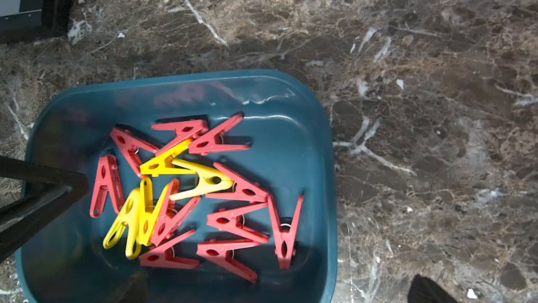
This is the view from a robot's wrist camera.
Prompt: If the image were mirrored left to right before planning, on which side, right or left, would the red clothespin @ x=107, y=174 appear?
Response: right

Prompt: Horizontally in the camera view, the space between the red clothespin @ x=107, y=174 and the yellow clothespin @ x=212, y=180 lies on which side of the yellow clothespin @ x=212, y=180, right or left?
Response: left

